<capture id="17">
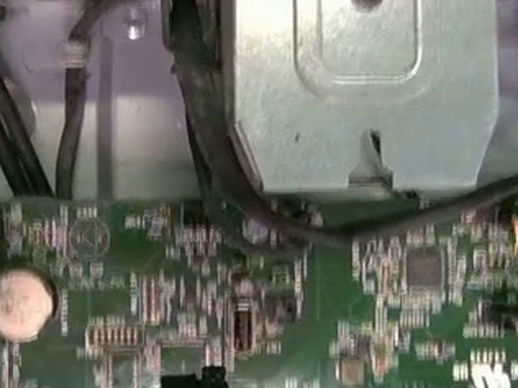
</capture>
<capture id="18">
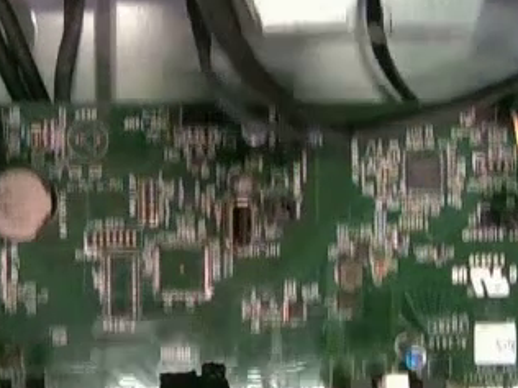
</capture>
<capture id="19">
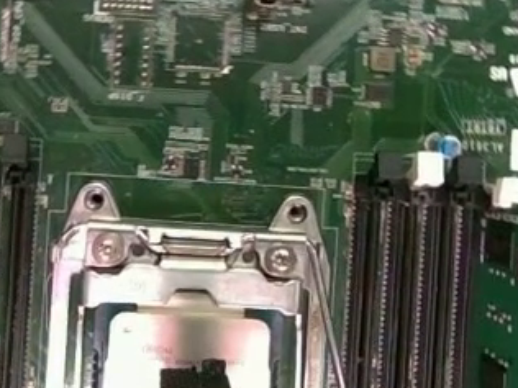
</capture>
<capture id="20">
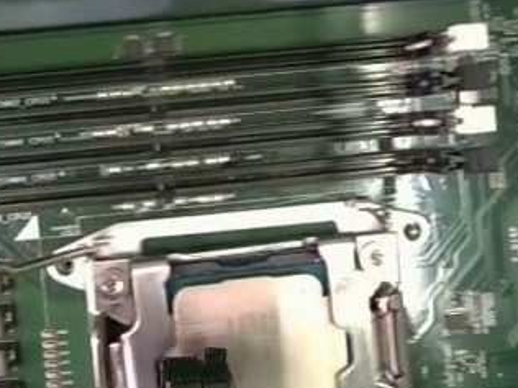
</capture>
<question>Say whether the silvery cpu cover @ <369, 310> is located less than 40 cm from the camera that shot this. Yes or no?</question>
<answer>Yes.</answer>
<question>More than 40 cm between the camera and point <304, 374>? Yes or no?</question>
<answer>No.</answer>
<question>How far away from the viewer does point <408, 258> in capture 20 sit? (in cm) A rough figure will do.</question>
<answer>Somewhere near 19 cm.</answer>
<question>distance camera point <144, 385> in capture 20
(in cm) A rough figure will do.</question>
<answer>Roughly 17 cm.</answer>
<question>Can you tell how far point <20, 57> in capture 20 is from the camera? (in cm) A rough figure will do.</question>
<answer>It's about 16 cm away.</answer>
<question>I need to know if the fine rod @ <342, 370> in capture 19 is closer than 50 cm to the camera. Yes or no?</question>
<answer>Yes.</answer>
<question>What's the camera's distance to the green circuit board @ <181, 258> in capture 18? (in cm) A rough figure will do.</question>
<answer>Approximately 20 cm.</answer>
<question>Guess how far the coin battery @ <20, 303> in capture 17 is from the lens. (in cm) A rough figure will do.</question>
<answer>Maybe 19 cm.</answer>
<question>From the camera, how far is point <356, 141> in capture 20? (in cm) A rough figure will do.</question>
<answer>It's 18 cm away.</answer>
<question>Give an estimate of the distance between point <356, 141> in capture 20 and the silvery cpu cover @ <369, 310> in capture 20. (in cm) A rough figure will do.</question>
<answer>Somewhere around 4 cm.</answer>
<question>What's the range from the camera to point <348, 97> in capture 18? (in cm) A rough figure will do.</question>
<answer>The camera is 22 cm from point <348, 97> in capture 18.</answer>
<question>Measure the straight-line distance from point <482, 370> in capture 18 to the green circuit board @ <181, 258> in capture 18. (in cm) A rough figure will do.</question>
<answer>Around 10 cm.</answer>
